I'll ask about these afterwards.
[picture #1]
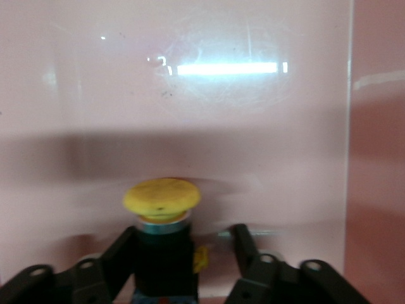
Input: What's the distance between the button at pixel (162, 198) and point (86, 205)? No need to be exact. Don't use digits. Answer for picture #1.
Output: five centimetres
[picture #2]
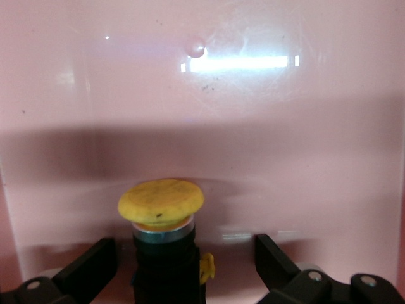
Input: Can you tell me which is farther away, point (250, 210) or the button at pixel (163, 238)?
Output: point (250, 210)
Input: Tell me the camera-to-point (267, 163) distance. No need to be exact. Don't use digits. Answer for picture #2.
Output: thirteen centimetres
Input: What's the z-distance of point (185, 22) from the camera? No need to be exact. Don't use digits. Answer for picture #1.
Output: thirteen centimetres
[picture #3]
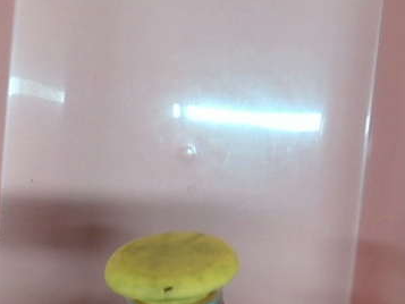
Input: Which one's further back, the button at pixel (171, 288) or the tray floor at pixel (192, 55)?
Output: the tray floor
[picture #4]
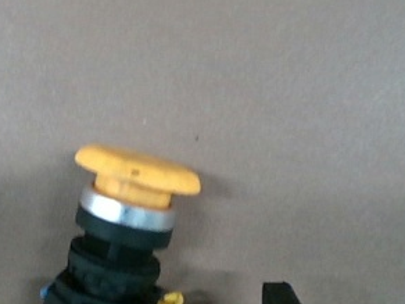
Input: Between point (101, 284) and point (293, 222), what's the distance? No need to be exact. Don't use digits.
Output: seven centimetres
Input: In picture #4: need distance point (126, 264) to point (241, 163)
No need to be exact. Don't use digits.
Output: five centimetres
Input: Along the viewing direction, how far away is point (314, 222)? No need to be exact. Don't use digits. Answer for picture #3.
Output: twenty-six centimetres
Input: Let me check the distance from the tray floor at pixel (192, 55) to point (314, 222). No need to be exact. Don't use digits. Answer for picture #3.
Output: thirteen centimetres
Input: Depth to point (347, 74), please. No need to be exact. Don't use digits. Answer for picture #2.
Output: twelve centimetres
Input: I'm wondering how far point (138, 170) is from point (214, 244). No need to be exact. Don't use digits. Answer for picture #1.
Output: six centimetres
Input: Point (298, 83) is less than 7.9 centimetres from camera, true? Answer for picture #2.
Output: no
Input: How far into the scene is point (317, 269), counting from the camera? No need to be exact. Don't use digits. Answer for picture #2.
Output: eleven centimetres
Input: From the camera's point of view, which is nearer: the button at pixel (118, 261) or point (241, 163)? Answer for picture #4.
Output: the button at pixel (118, 261)
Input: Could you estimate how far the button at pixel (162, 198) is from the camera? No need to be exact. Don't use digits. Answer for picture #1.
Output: twelve centimetres
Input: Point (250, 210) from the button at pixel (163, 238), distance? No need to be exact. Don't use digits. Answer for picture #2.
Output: five centimetres
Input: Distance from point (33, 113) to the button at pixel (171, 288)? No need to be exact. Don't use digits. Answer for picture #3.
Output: eighteen centimetres
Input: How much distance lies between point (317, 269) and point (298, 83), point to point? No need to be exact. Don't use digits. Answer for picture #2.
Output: nine centimetres
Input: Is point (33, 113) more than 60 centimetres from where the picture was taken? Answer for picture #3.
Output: no
